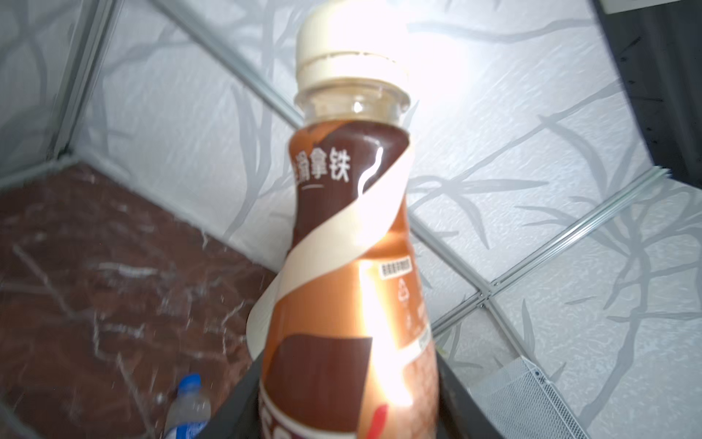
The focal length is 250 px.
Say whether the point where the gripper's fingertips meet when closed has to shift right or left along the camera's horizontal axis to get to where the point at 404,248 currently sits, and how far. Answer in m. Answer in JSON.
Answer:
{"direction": "right", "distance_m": 0.017}

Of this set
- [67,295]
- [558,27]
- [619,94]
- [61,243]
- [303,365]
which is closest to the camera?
[303,365]

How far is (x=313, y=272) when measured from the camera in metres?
0.07

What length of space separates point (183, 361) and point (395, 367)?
0.53 meters

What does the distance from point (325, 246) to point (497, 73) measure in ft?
2.23

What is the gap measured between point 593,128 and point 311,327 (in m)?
0.89

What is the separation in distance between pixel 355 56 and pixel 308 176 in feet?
0.11

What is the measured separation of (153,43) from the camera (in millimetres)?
489

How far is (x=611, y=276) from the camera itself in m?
0.67

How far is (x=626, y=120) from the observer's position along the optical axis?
2.076 feet

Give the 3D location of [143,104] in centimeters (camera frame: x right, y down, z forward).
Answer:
(-45.2, -23.5, 54.0)

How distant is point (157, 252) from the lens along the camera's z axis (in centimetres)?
53.4

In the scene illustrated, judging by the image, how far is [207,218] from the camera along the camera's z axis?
683 mm

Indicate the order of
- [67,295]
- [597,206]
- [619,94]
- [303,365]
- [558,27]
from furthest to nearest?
[597,206], [619,94], [558,27], [67,295], [303,365]

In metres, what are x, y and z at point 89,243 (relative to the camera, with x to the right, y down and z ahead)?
(-0.485, 0.043, 0.458)

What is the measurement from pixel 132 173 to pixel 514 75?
0.94m

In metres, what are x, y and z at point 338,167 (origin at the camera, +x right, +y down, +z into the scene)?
(-0.003, -0.013, 0.066)

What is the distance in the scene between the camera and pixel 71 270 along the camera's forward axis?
1.361 ft

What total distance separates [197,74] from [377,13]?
1.996 ft

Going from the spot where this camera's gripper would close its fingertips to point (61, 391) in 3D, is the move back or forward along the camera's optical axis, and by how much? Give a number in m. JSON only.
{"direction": "forward", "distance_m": 0.232}

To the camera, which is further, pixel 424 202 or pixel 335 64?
pixel 424 202

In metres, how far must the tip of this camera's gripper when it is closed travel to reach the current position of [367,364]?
0.04

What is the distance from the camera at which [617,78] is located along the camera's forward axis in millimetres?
581

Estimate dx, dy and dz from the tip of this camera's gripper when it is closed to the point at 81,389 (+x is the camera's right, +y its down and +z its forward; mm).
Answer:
(-369, 170, 245)

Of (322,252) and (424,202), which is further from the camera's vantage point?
(424,202)

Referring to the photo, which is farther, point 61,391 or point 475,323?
point 475,323

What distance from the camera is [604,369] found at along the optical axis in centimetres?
60.1
